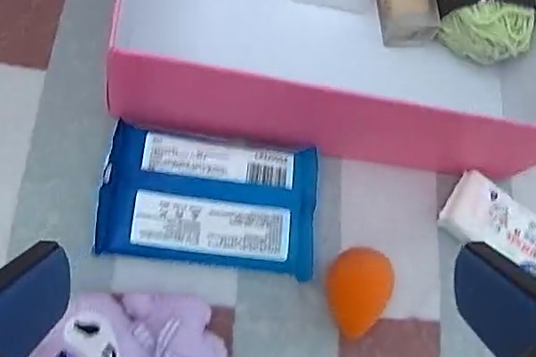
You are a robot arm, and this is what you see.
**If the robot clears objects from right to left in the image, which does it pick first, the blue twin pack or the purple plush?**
the blue twin pack

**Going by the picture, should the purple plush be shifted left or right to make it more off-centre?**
left

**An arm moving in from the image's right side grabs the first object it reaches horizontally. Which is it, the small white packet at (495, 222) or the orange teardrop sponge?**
the small white packet

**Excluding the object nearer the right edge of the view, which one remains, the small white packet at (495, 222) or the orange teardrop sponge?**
the orange teardrop sponge

